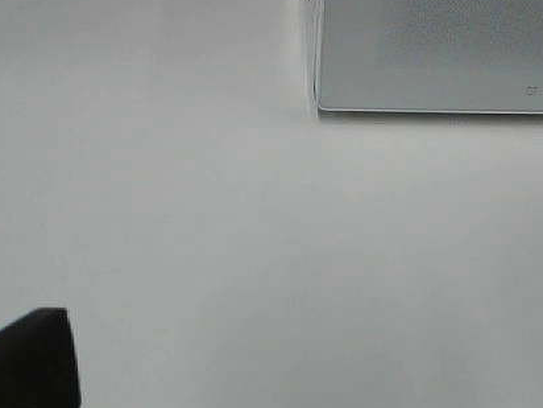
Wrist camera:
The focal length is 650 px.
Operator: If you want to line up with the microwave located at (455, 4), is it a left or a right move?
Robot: Right
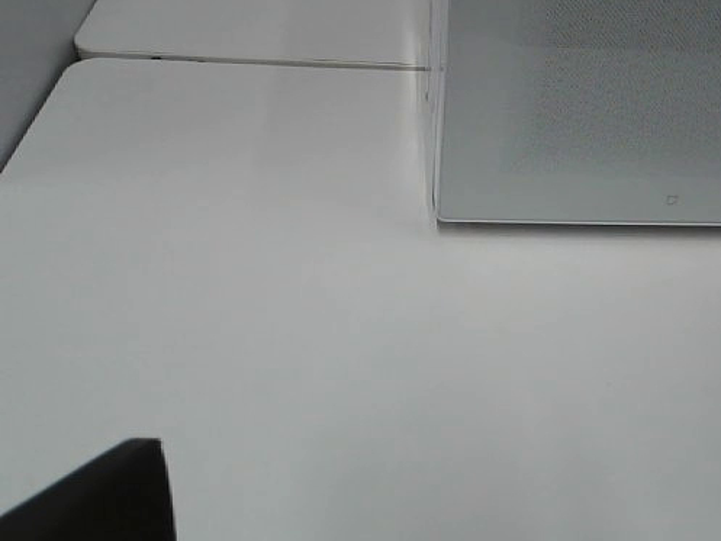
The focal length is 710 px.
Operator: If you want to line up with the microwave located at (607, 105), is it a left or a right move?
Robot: Right
